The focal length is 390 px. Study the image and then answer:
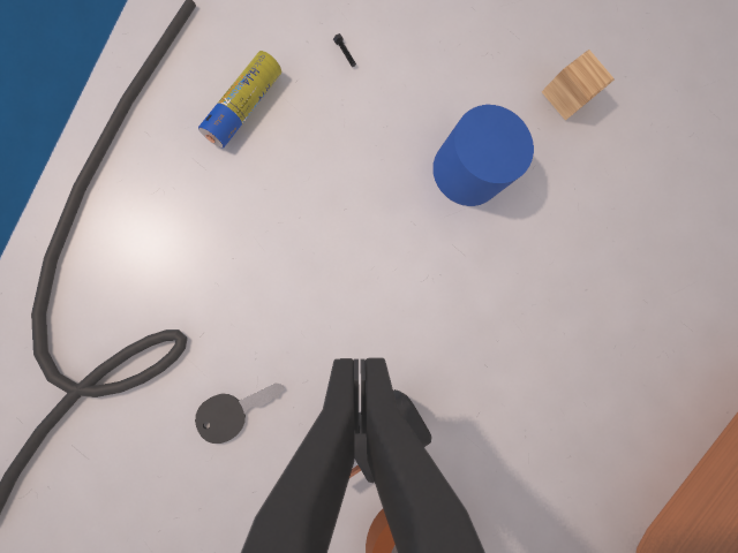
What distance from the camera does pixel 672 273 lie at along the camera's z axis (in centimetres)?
29.1

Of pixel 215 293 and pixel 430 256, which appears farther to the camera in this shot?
pixel 430 256

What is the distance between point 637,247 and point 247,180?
11.07 inches

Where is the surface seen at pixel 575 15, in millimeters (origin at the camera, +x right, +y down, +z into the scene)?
(165, -209, 314)

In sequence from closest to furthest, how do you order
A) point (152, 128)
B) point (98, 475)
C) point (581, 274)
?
1. point (98, 475)
2. point (152, 128)
3. point (581, 274)

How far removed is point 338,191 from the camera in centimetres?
26.1

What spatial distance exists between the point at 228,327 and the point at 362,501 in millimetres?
131

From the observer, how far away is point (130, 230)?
23.7 cm

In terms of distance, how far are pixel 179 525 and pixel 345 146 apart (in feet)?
0.81

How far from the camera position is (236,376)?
0.23m

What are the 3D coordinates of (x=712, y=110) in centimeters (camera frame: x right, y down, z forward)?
(28.0, -13.6, 32.0)

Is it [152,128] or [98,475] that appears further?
[152,128]

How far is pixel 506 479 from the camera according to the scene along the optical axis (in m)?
0.25

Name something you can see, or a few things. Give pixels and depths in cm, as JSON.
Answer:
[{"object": "cylinder", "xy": [482, 154], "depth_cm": 23.5}, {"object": "bolt", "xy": [344, 48], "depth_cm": 27.3}, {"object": "battery", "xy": [240, 99], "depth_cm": 24.2}, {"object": "block", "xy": [577, 84], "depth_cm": 27.1}, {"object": "key", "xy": [230, 413], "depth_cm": 22.7}]

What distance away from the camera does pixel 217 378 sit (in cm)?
23.2

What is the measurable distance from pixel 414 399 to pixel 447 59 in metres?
0.24

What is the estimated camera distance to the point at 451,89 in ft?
0.94

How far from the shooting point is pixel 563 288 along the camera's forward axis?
0.28m
